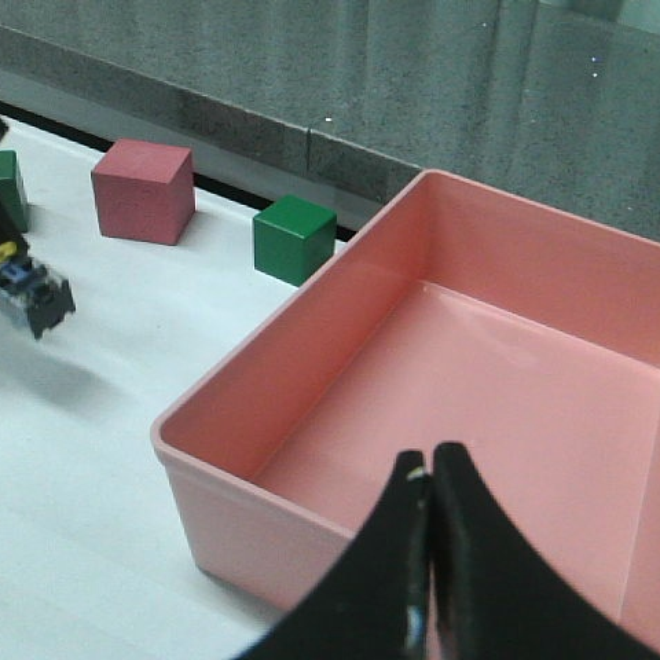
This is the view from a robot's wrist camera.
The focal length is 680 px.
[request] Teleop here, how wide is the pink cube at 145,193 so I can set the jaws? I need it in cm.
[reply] Roughly 8.1 cm.
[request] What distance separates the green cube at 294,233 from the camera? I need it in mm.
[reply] The camera is 526 mm from the green cube at 294,233.
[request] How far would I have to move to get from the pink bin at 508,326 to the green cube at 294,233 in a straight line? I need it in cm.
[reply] Just about 18.5 cm.
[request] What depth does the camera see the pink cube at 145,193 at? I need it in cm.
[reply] Its depth is about 54.0 cm.
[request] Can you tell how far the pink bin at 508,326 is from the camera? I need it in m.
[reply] About 0.550 m.
